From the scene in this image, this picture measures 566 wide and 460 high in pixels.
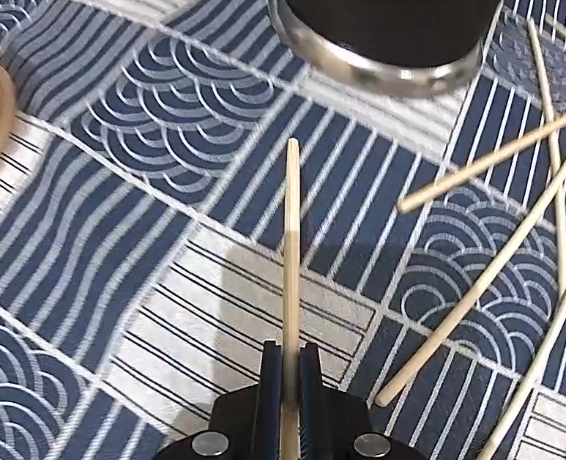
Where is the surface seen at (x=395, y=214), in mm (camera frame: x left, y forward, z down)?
(-45, 177, -6)

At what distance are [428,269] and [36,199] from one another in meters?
0.16

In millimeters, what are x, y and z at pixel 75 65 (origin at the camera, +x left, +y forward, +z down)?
(99, 189, -79)

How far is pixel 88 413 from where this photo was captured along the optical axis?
134 mm

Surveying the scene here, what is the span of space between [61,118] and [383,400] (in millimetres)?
173

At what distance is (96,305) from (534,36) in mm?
284

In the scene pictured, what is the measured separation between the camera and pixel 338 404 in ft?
0.31

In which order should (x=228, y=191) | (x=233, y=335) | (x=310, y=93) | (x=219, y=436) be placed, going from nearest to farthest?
(x=219, y=436) < (x=233, y=335) < (x=228, y=191) < (x=310, y=93)

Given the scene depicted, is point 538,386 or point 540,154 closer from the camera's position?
point 538,386

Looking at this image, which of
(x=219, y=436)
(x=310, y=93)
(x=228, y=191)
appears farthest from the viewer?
(x=310, y=93)

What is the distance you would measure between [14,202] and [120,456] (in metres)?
0.11

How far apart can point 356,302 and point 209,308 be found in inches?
2.06

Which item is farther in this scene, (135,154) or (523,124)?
(523,124)

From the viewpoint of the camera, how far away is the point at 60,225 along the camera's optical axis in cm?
15.9

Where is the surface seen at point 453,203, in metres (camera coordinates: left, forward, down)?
(-0.072, 0.182, -0.011)

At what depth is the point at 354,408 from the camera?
9.2cm

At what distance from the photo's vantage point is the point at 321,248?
0.549 feet

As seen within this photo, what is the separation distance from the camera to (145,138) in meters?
0.18

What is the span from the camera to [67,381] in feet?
0.45

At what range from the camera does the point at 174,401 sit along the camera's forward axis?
0.459 ft

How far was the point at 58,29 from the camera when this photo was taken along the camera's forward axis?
197 mm

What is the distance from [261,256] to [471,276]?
3.32 inches

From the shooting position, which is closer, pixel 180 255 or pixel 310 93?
pixel 180 255
